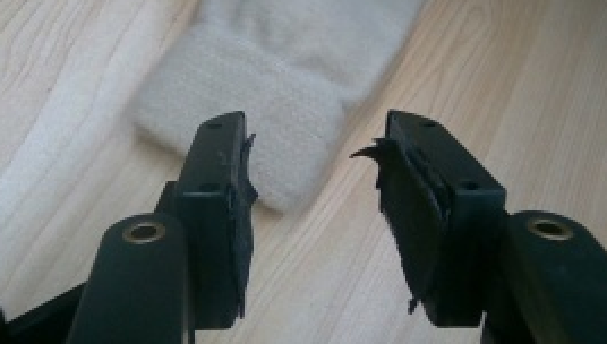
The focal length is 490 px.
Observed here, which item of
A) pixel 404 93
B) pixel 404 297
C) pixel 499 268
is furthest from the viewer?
pixel 404 93

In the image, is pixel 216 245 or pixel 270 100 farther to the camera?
pixel 270 100

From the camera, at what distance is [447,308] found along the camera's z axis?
8.5 centimetres

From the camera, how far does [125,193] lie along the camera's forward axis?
179 millimetres

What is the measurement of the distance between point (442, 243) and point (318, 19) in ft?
0.465

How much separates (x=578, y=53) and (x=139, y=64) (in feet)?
0.784

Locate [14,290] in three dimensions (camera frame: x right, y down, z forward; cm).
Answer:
(-9.5, 3.9, 15.7)

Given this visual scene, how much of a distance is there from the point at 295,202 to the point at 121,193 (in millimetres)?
64

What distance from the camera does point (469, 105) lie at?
243 mm

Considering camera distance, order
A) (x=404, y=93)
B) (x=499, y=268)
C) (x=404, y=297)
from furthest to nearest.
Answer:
1. (x=404, y=93)
2. (x=404, y=297)
3. (x=499, y=268)

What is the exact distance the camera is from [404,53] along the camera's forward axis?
244 millimetres

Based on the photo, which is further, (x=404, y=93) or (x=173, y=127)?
(x=404, y=93)

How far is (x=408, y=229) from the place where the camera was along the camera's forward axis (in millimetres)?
94

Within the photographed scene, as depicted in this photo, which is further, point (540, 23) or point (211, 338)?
point (540, 23)

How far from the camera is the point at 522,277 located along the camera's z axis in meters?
0.069

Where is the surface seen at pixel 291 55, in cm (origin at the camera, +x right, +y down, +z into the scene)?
(-0.5, -4.6, 19.4)

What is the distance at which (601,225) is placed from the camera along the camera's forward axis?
0.239 meters

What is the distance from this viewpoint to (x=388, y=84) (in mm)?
233

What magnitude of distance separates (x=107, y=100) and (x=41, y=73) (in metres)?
0.027

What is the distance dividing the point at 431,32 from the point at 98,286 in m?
0.229

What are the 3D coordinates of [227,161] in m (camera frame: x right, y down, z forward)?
(-0.014, -0.002, 0.088)

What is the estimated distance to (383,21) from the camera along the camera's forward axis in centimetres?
22.6

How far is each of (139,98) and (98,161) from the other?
0.093 feet
